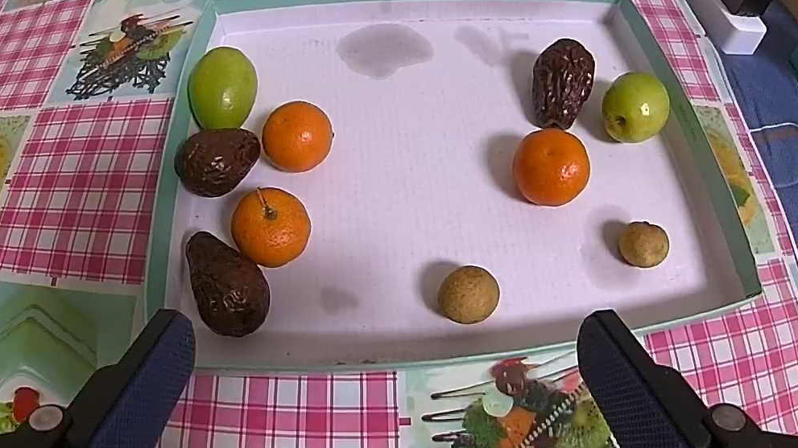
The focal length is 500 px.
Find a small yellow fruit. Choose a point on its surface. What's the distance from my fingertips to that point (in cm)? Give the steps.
Where the fingertips would meet: pixel (387, 314), depth ≈ 12.9 cm
Small yellow fruit: pixel (467, 294), depth ≈ 20.0 cm
Ahead = object depth - fingertip depth = 20.0 - 12.9 = 7.1 cm
Right of the fingertips ≈ 3.4 cm
Down from the fingertips ≈ 1.2 cm
Straight-line distance = sqrt(ahead^2 + right^2 + down^2) = sqrt(7.1^2 + 3.4^2 + 1.2^2) = 8.0 cm
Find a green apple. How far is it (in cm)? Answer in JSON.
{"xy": [637, 106], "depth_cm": 24.1}
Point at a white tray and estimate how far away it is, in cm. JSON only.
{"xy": [414, 196], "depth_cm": 24.8}
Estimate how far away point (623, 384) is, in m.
0.080
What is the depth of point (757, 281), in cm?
19.2
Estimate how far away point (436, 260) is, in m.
0.230
